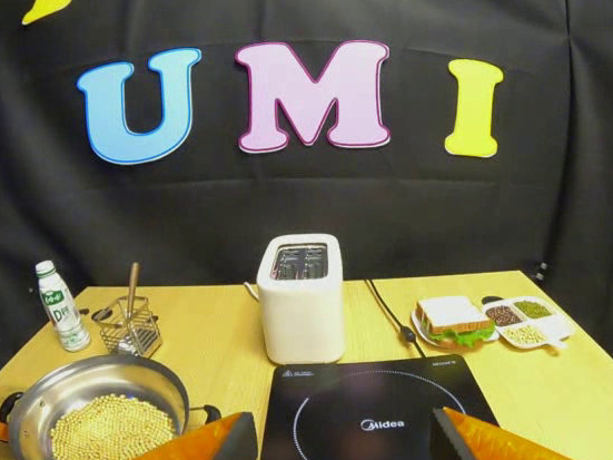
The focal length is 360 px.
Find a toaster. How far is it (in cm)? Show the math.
Pixel: (299, 297)
Edges: (258, 301), (343, 297)
Span in the image = sqrt((343 - 258)^2 + (301 - 297)^2) = 85 px
True span: about 12.1 cm
Distance from the camera = focal length * true span / span in the image = 360 * 12.1 / 85 = 51.2 cm
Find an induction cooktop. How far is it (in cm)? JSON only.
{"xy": [373, 453], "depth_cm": 34.1}
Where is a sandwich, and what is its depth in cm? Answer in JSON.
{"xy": [452, 320], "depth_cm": 57.9}
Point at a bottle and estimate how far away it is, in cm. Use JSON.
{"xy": [58, 304], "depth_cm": 51.5}
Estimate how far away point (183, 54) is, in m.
0.669
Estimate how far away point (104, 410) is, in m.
0.406
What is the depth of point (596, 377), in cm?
45.6
